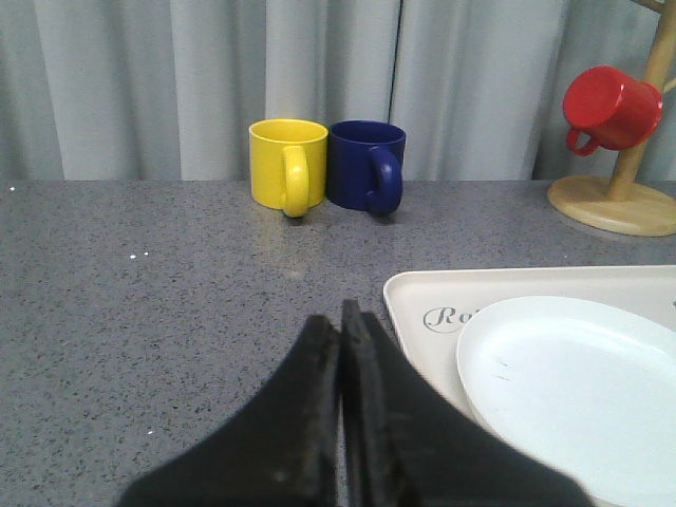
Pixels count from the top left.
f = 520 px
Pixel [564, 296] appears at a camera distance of 450 mm.
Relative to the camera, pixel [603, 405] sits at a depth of 338 mm.
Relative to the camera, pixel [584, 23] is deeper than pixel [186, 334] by 238 mm.
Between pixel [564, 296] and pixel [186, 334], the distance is 315 mm.
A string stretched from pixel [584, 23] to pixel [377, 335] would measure 647 mm.
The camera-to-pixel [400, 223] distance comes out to 566 mm.
